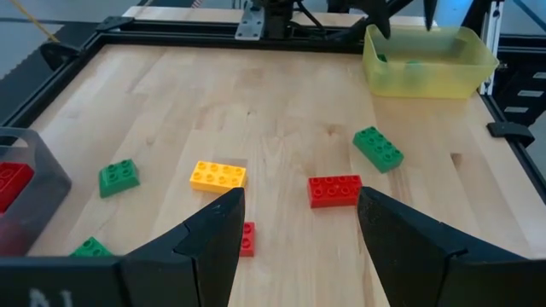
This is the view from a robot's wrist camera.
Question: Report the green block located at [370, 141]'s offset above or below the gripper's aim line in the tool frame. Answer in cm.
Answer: down 5 cm

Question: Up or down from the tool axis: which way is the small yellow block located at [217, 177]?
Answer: down

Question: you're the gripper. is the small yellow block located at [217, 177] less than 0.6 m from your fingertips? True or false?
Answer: true

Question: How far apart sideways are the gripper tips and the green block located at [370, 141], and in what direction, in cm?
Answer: right 12 cm

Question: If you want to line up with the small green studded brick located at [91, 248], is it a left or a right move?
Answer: left

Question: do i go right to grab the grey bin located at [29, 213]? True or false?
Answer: false

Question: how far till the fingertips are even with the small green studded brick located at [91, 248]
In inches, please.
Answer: 5 in

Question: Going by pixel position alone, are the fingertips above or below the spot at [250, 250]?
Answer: above

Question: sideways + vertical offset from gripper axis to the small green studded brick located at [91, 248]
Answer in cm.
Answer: left 20 cm, then down 13 cm

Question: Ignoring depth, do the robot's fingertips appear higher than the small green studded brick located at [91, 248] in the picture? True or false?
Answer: true

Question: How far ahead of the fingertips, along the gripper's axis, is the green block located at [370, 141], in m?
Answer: 0.26 m

